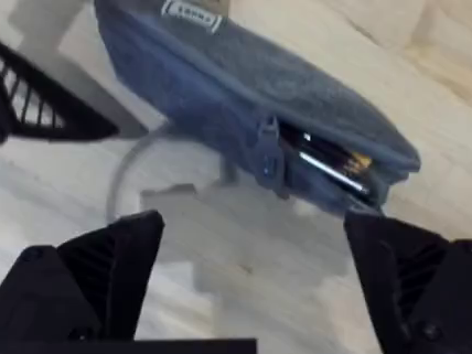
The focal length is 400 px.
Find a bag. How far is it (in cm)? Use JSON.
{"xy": [236, 77], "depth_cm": 22.2}
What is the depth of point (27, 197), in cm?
31.1
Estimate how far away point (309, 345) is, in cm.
35.1
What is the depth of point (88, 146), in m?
0.310
